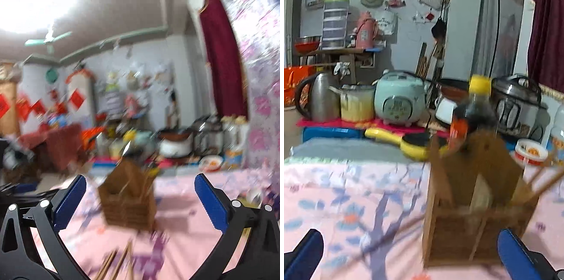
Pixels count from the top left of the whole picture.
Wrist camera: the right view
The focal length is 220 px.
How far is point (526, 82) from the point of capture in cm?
92.6

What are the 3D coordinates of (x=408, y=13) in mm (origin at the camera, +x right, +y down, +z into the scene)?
(-144, -1360, 2044)

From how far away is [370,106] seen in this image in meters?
0.909

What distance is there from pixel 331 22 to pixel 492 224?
210.8 centimetres

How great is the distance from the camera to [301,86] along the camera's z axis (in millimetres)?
822

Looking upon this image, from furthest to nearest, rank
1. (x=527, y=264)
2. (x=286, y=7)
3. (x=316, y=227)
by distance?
(x=286, y=7) → (x=316, y=227) → (x=527, y=264)

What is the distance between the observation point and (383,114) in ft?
2.894

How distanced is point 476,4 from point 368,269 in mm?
2347

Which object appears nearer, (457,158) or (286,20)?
(457,158)

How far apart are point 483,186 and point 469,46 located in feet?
6.949

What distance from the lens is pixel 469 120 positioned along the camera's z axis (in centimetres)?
31.4

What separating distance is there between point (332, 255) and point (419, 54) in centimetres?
228.9

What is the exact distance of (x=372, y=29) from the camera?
179.6 centimetres

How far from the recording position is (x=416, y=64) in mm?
2304

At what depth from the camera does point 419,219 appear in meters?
0.383

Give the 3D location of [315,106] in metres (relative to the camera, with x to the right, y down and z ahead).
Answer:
(-0.477, -0.162, 0.874)

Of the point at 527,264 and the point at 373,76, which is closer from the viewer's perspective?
the point at 527,264
